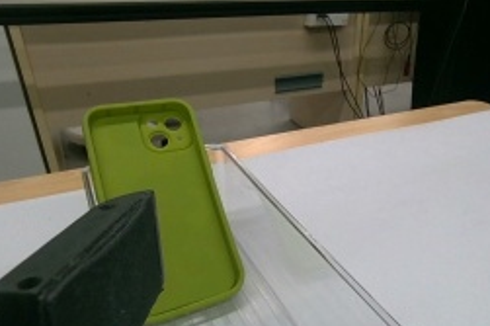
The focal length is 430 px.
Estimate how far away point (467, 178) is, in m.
0.45
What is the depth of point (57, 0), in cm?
115.8
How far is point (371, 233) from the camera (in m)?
0.36
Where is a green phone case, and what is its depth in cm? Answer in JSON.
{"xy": [145, 147], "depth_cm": 30.0}
